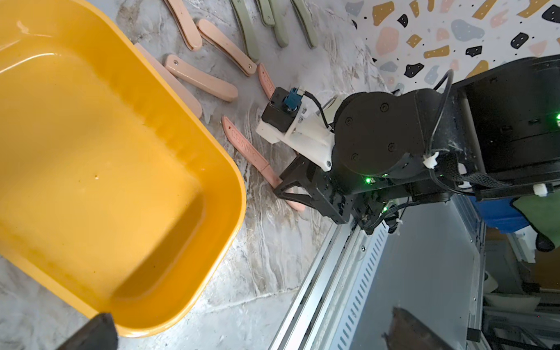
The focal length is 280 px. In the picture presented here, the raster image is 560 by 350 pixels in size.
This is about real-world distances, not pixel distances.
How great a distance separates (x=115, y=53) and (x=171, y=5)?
0.443 ft

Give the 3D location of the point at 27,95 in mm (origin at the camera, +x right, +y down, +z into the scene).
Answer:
(-213, -63, 209)

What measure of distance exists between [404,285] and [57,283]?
1.895 ft

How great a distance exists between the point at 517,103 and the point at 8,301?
39.3 cm

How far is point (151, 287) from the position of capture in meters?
0.247

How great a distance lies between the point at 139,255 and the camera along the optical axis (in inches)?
9.82

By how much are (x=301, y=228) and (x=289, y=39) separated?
0.300 metres

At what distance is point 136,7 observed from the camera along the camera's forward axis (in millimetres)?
296

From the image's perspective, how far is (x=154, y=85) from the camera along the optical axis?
235 mm

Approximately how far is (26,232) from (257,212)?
9.20 inches

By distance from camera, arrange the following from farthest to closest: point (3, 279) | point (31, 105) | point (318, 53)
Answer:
point (318, 53)
point (31, 105)
point (3, 279)

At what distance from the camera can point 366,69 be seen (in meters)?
0.650

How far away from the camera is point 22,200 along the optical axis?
198mm

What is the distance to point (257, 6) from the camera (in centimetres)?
43.7

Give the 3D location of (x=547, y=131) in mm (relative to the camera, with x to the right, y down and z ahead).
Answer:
(176, -28, 203)

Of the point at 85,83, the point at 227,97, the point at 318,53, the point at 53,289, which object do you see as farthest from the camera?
the point at 318,53

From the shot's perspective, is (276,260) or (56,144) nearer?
(56,144)

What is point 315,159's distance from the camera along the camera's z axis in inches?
11.78

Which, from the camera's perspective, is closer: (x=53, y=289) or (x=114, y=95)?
(x=53, y=289)

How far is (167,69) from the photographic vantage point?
0.304 m

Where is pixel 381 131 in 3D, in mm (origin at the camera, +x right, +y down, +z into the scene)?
(71, -29, 206)

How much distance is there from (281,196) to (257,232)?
0.057m
